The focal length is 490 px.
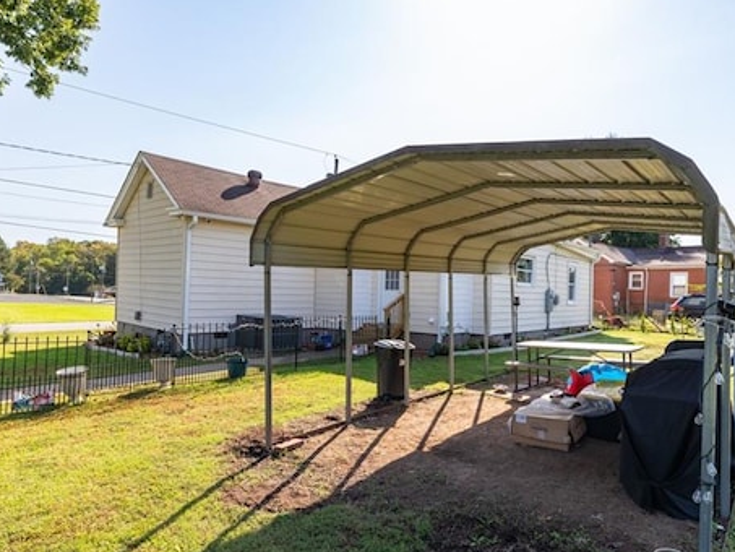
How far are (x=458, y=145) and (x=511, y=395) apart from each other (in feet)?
19.4

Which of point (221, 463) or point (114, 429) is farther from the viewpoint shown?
point (114, 429)

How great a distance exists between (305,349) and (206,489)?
9406mm

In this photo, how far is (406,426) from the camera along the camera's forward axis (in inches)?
269

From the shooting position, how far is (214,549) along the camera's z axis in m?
3.55

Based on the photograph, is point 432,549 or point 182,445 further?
point 182,445

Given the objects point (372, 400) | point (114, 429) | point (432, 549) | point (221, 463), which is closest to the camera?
point (432, 549)

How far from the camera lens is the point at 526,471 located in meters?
5.17

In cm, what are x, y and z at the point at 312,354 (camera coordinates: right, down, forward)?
(-150, 215, 1320)

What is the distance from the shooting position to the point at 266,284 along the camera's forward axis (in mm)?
5587

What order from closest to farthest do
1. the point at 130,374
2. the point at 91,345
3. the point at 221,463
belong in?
the point at 221,463 → the point at 130,374 → the point at 91,345

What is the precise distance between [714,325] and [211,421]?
6.05 m

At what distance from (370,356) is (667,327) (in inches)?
606

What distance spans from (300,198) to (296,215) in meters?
0.35

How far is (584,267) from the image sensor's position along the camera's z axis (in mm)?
20522

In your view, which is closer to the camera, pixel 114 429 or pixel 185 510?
pixel 185 510

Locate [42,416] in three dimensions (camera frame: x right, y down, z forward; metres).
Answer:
(-4.68, 2.03, 7.02)

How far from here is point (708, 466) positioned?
9.55 feet

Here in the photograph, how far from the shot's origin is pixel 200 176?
15.2 m

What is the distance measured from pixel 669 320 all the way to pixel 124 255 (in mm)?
22217

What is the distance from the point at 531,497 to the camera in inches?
178

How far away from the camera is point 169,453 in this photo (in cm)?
554

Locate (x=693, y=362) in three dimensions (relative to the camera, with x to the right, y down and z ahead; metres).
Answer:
(2.93, 0.78, 4.31)
